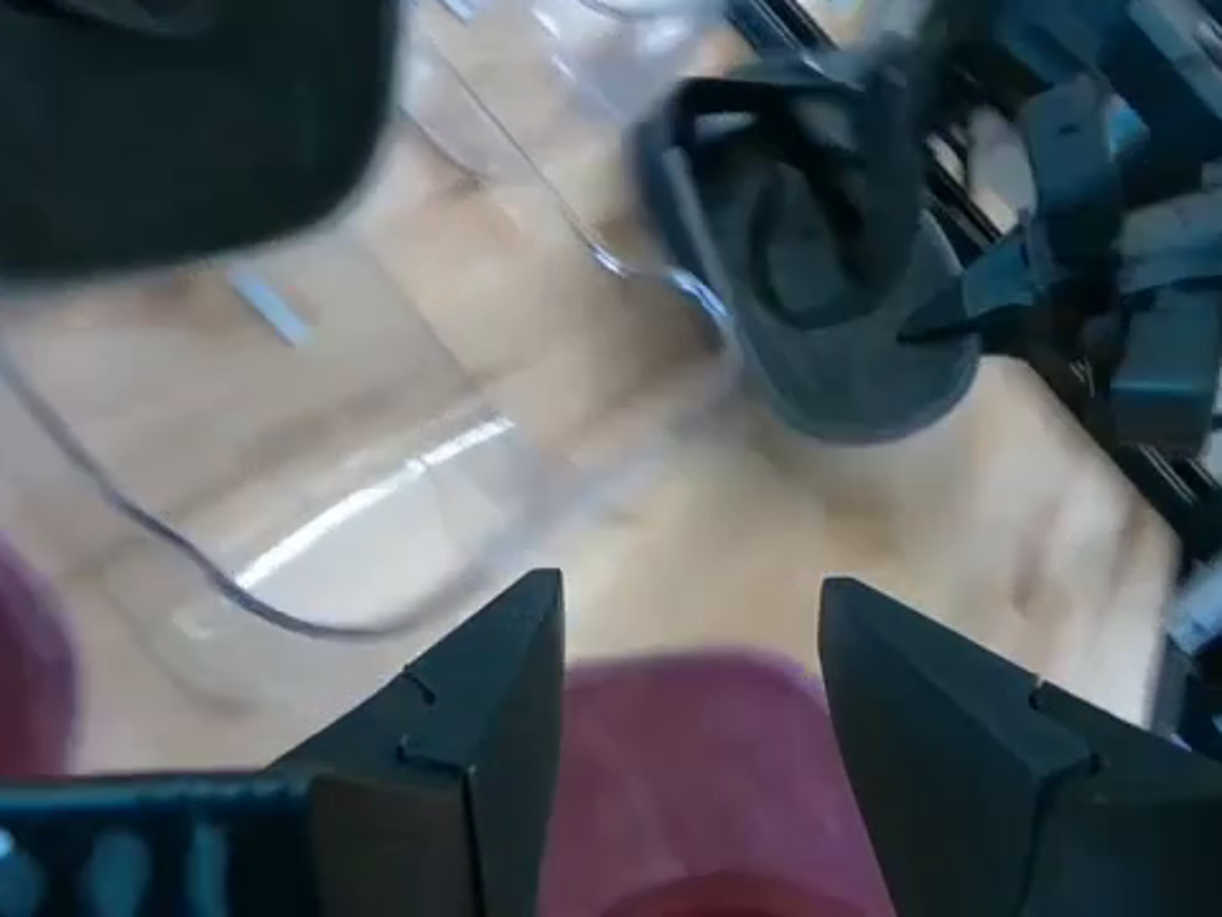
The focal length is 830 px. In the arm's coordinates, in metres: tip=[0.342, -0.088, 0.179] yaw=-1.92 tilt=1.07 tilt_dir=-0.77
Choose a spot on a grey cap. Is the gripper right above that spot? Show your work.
Grey cap: at (828, 281)
Going straight down, the gripper lands at: (297, 812)
Offset right in the picture ~ 0.181 m
Offset up in the picture ~ 0.255 m
Picture right, in the arm's axes = (cos(yaw), sin(yaw)) = (cos(-1.92), sin(-1.92)) = (-0.342, -0.940)
Picture up, in the arm's axes = (-sin(yaw), cos(yaw)) = (0.940, -0.342)
Move = offset right * picture right + offset up * picture up = 0.181 * (-0.342, -0.940) + 0.255 * (0.940, -0.342) = (0.178, -0.257) m
New position = tip + move = (0.342, -0.088) + (0.178, -0.257) = (0.520, -0.345) m
Length of the move = sqrt(0.178**2 + (-0.257)**2) = 0.313 m
Lined up (within 0.02 m)? 0.313 >= 0.02, so no
